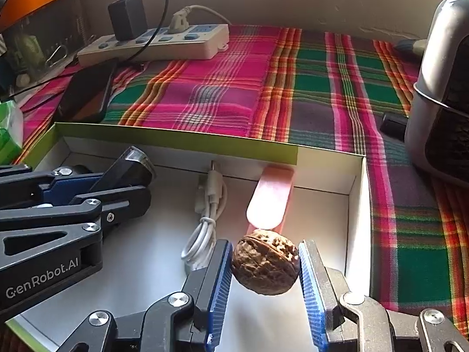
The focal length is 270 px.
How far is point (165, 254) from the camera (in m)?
0.142
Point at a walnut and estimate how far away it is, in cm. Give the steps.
Pixel: (265, 264)
Endpoints: (256, 292), (276, 232)
Size in pixels = sqrt((276 - 256)^2 + (292 - 232)^2) = 63 px
Actual size ≈ 2.7 cm
Distance = focal length * actual size / size in pixels = 270 * 2.7 / 63 = 11.6 cm
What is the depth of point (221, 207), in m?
0.157
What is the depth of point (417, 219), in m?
0.153
